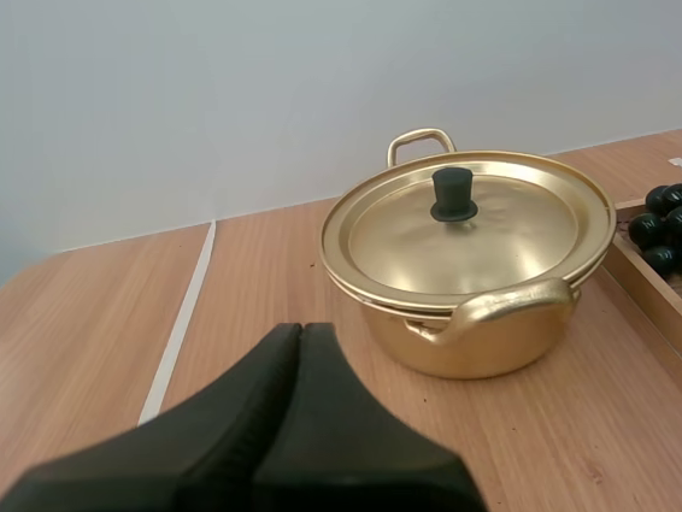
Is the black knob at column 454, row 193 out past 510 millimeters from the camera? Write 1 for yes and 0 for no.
0
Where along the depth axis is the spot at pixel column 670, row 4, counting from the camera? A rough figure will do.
401 millimeters
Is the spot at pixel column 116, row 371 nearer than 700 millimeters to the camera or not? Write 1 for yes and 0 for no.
1
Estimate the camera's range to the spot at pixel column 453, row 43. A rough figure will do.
416 millimeters
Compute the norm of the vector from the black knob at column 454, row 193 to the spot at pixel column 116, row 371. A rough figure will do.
266 millimeters
